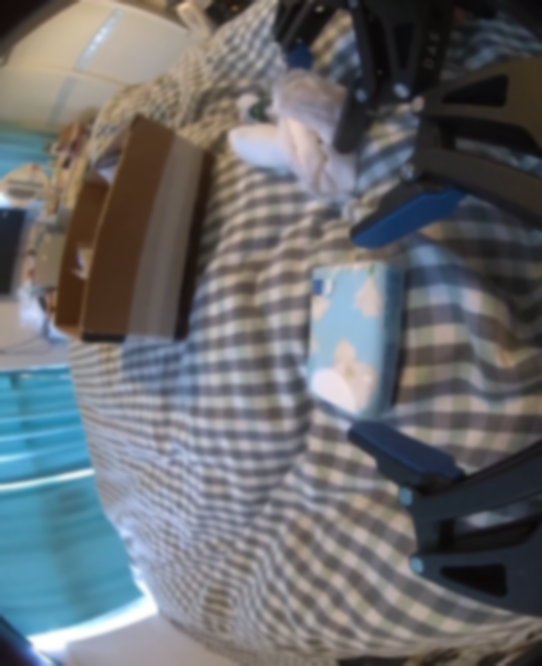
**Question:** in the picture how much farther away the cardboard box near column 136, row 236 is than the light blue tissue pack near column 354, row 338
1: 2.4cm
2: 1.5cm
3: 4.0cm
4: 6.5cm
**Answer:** 4

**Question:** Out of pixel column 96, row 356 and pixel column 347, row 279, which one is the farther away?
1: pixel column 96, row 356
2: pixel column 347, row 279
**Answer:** 1

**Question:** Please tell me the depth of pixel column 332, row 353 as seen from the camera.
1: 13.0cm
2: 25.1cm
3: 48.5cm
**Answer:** 1

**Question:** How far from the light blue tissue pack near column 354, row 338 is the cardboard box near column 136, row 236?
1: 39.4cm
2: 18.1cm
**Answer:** 2

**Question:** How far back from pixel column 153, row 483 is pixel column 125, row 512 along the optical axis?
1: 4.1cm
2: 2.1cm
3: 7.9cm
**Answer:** 3

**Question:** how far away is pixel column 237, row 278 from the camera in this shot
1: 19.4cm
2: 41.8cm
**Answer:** 1

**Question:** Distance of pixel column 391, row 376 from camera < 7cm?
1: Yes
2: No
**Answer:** 2

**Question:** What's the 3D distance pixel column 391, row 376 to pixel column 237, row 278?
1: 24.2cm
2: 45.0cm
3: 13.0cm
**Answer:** 3

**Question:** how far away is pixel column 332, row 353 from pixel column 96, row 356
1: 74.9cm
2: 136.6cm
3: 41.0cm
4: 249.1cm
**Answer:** 3

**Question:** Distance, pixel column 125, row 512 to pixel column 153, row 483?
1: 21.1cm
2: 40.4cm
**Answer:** 1

